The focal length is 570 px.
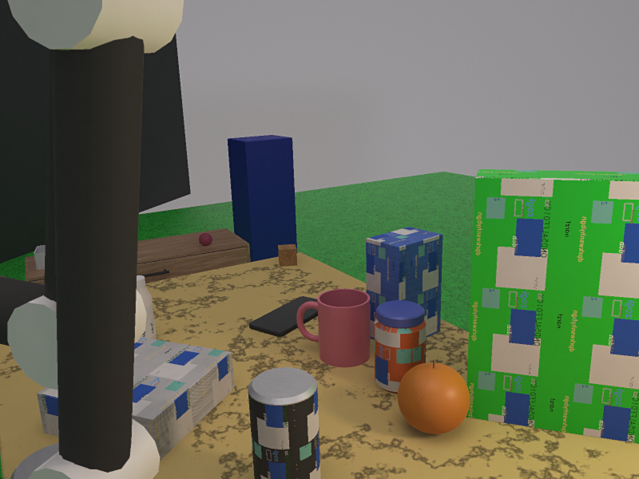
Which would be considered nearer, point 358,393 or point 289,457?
point 289,457

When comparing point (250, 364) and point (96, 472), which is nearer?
point (96, 472)

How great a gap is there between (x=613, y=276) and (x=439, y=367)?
0.209 meters

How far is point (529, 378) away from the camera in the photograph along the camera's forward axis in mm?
649

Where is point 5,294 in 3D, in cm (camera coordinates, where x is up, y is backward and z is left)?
(-3.7, -37.4, 20.6)

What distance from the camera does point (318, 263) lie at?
129.2cm

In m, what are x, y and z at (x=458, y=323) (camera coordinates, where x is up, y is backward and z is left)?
(-0.396, -2.675, -0.655)

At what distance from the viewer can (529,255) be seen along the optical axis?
613 millimetres

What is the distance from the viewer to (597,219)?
1.908ft

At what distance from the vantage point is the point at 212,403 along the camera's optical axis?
720mm

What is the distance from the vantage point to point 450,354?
2.771 feet

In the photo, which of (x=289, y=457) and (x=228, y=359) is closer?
(x=289, y=457)

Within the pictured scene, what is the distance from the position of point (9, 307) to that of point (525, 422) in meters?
0.559

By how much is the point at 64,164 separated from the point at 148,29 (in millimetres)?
82

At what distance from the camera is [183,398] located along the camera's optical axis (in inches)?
25.95

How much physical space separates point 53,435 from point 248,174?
2220 mm

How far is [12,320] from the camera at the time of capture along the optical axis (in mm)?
354
